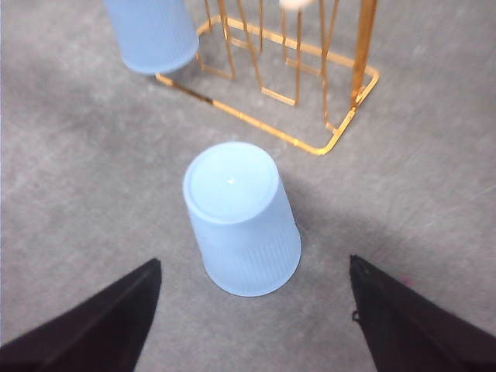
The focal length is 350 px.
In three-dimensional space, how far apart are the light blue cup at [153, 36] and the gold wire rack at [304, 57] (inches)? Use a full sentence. The segment joining the light blue cup at [153, 36] and the gold wire rack at [304, 57] has a length of 6.7 inches.
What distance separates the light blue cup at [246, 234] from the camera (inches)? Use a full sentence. The estimated depth of the light blue cup at [246, 234] from the camera is 7.9 inches.
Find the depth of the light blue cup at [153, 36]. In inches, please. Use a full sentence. The distance between the lens and the light blue cup at [153, 36] is 13.0 inches.
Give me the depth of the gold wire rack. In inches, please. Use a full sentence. Relative to the camera, the gold wire rack sits at a depth of 16.0 inches.
